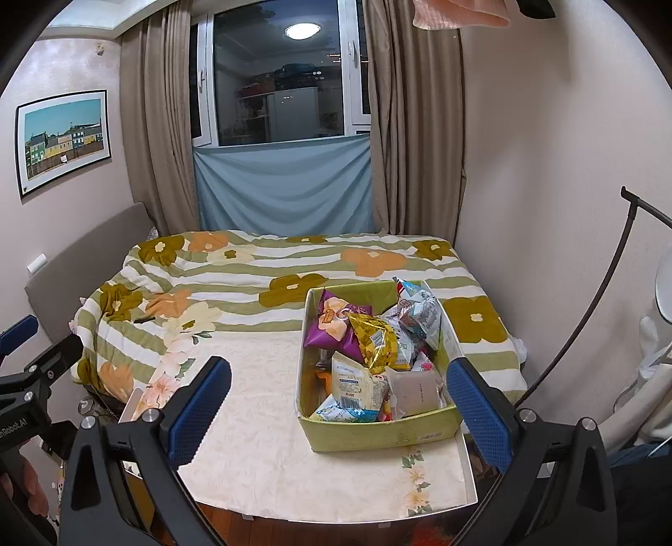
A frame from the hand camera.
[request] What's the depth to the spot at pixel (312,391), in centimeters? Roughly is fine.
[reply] 40 centimeters.
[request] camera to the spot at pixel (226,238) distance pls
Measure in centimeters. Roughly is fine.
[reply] 145 centimeters.
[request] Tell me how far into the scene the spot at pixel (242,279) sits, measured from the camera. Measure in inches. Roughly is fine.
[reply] 45 inches.
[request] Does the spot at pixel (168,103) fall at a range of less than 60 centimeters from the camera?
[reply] No.
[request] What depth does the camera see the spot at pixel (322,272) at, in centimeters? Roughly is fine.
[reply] 115 centimeters.
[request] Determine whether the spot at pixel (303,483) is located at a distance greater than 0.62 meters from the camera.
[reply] No.
